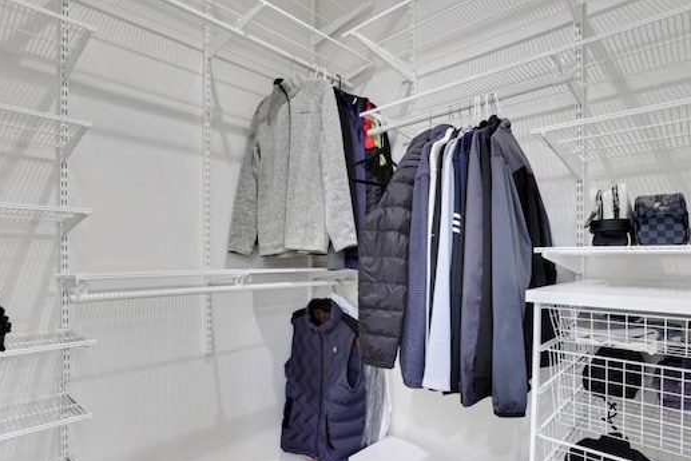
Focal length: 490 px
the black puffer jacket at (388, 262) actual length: 0.7 m
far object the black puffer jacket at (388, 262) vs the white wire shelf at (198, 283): The white wire shelf
